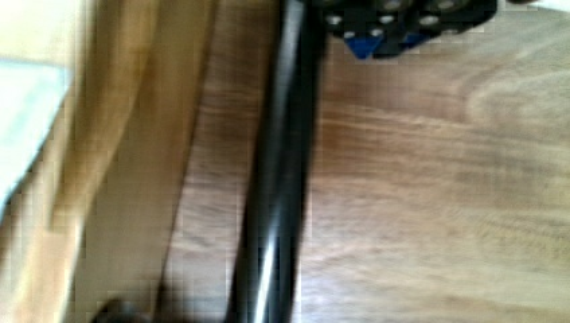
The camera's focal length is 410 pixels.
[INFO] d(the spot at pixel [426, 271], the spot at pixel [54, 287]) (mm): 159
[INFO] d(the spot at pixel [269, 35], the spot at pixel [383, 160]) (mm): 89
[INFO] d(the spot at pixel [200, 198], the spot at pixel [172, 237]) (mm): 23
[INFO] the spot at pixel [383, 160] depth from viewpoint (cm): 21.0
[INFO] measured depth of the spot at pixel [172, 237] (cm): 20.2
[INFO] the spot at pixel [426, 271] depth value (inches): 7.9
